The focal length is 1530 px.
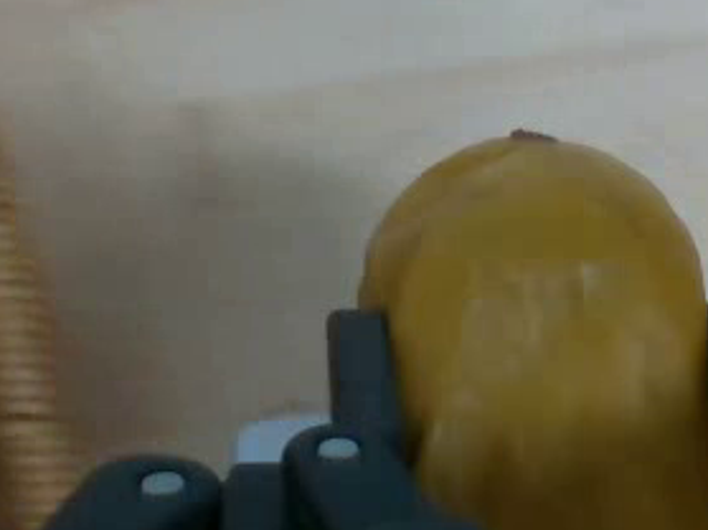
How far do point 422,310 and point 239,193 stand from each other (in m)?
0.15

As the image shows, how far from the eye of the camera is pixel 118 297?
1.086 feet

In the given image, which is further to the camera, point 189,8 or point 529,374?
point 189,8

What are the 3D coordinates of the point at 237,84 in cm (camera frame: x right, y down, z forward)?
(-2.6, -4.0, 33.5)

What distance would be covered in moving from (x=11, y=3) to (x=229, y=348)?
9.3cm

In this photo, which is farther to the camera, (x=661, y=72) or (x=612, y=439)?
(x=661, y=72)

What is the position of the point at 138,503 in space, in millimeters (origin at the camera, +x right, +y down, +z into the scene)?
(-20, 22, 140)

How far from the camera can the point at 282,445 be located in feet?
0.55

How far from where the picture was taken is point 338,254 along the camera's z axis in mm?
328

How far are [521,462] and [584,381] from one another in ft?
0.04

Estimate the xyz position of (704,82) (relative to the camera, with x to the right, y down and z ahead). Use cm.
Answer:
(7.5, -3.9, 33.0)

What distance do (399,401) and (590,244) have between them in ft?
0.10

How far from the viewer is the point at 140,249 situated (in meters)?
0.33

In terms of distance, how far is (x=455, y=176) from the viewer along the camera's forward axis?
0.649 ft

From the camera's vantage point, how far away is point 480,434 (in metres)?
0.17

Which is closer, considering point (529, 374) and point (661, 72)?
point (529, 374)

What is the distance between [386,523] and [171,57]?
21.9 centimetres

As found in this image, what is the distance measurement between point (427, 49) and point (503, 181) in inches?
5.74

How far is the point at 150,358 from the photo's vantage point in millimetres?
328

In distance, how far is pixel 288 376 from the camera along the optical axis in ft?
1.07

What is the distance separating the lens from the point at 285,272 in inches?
12.94
